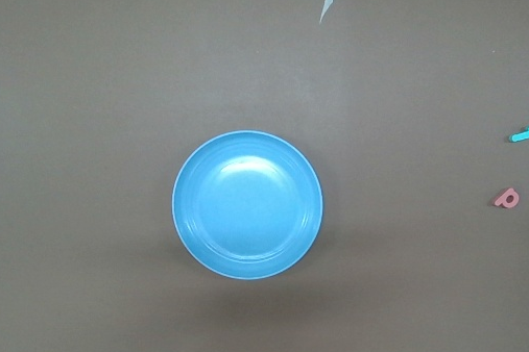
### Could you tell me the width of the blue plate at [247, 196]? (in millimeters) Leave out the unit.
196

